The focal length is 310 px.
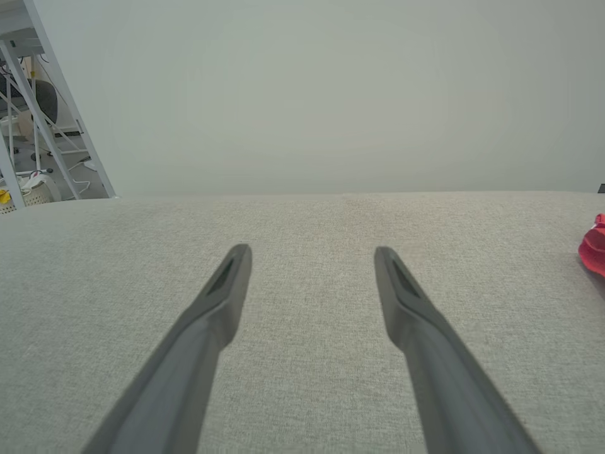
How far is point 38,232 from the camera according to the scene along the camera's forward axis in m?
0.412

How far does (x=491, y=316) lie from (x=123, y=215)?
1.459 feet

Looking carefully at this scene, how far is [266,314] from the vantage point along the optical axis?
0.245 meters

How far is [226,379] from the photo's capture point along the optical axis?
20.4cm

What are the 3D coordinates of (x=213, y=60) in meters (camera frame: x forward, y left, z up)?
(0.564, 0.164, 0.305)

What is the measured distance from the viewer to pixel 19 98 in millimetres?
1830

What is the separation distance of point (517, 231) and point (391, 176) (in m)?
0.302

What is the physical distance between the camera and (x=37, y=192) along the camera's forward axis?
122.3 cm

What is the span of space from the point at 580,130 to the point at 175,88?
0.720 m

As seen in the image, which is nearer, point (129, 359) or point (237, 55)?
point (129, 359)

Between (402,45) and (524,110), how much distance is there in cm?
22.3

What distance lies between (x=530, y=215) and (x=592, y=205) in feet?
0.309

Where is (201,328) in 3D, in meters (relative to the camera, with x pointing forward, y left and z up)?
(0.075, 0.024, -0.025)

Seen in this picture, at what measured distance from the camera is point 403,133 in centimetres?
55.4

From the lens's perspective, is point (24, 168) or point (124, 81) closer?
point (124, 81)

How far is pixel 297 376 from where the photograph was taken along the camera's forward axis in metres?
0.204

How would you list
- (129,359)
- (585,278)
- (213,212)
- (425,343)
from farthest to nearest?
1. (213,212)
2. (585,278)
3. (129,359)
4. (425,343)

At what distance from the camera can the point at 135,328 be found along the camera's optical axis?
0.245m

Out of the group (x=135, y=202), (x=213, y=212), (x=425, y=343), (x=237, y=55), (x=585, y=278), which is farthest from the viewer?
(x=237, y=55)

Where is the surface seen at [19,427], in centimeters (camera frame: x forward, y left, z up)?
(19.0, 18.2, -13.0)

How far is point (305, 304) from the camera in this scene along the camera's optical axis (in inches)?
9.93

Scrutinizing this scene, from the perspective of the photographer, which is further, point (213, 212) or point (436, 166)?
point (436, 166)

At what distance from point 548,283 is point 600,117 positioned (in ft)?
1.332
